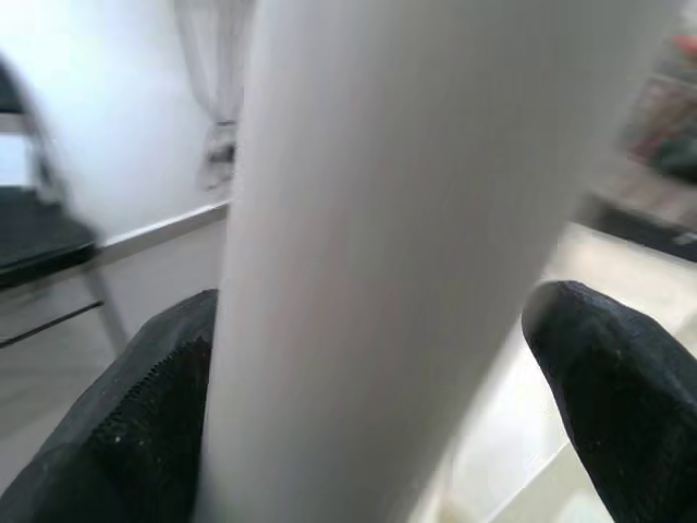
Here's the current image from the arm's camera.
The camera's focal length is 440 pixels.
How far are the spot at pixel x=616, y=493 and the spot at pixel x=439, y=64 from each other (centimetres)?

They're about 7 cm apart.

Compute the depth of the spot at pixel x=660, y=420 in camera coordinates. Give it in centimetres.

Maybe 6 cm.

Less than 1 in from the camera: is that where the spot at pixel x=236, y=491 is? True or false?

False.

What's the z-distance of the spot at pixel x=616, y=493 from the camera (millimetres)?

Roughly 68 mm from the viewpoint.

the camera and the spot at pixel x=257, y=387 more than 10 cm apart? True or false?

False.

